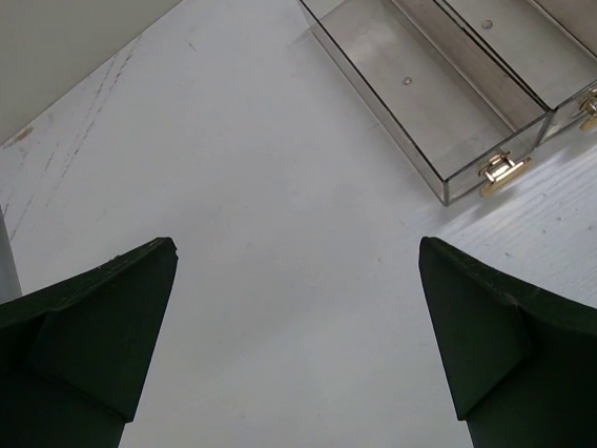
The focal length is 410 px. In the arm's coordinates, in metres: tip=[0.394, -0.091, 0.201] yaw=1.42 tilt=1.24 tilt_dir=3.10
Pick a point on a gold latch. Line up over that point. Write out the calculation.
Gold latch: at (501, 169)
Going straight down, the gripper lands at: (380, 296)
Error right in the picture ~ 0.094 m
Error up in the picture ~ 0.075 m
Picture right, in the arm's axes = (cos(yaw), sin(yaw)) = (cos(1.42), sin(1.42)) = (0.150, 0.989)
Picture up, in the arm's axes = (-sin(yaw), cos(yaw)) = (-0.989, 0.150)
Move = error right * picture right + error up * picture up = 0.094 * (0.150, 0.989) + 0.075 * (-0.989, 0.150) = (-0.060, 0.104) m
Target = tip + move = (0.394, -0.091) + (-0.060, 0.104) = (0.334, 0.013) m
Length of the move = sqrt((-0.060)**2 + 0.104**2) = 0.120 m
Already lined up (within 0.02 m)? 0.120 >= 0.02, so no
